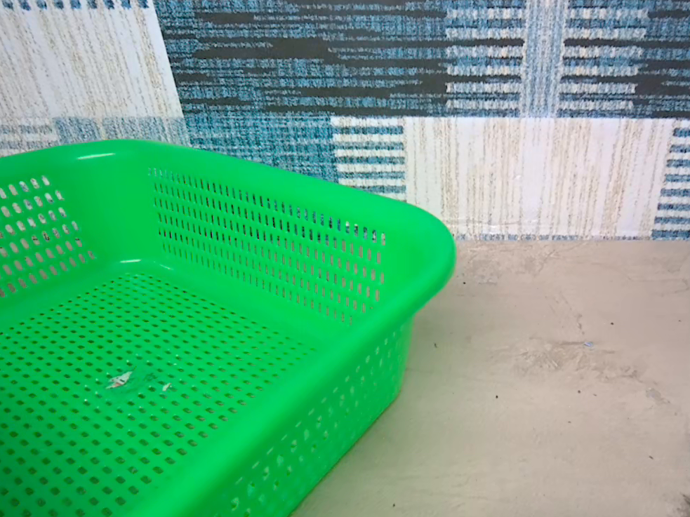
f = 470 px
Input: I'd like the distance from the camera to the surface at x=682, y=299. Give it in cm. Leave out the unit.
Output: 34.2
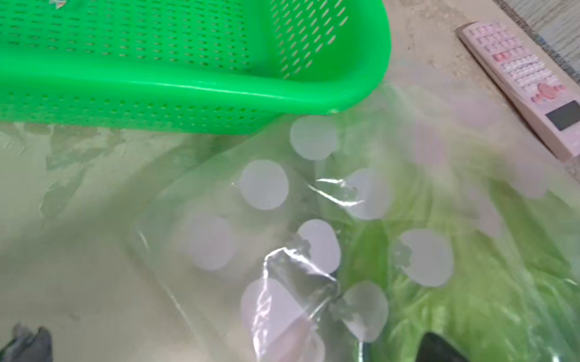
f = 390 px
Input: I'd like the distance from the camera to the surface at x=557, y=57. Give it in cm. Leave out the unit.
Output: 52.3
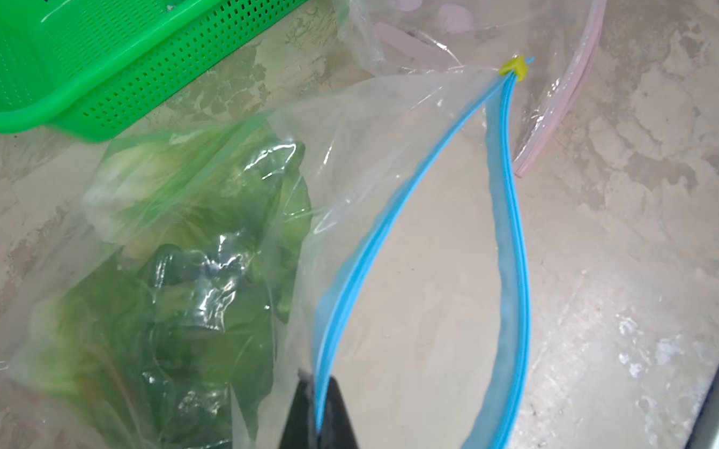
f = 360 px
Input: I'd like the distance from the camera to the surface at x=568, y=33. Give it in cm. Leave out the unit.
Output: 33.9
